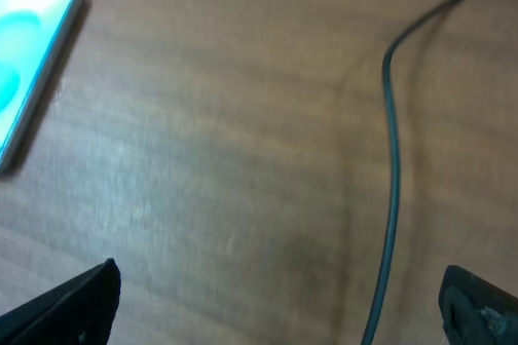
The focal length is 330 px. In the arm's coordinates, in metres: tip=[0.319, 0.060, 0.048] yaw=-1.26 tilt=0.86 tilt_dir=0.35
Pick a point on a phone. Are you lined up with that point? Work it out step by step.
Phone: pixel (10, 47)
Spot straight below the gripper: (285, 293)
Error right in the image ≈ -0.181 m
Error up in the image ≈ 0.147 m
Image right, in the arm's axes = (cos(yaw), sin(yaw)) = (cos(-1.26), sin(-1.26)) = (0.306, -0.952)
Image up, in the arm's axes = (-sin(yaw), cos(yaw)) = (0.952, 0.306)
Move = error right * image right + error up * image up = -0.181 * (0.306, -0.952) + 0.147 * (0.952, 0.306) = (0.085, 0.217) m
Goal = tip + move = (0.319, 0.060) + (0.085, 0.217) = (0.404, 0.277) m
Distance to move = sqrt(0.085^2 + 0.217^2) = 0.233 m
Lined up (within 0.02 m)? 0.233 >= 0.02, so no
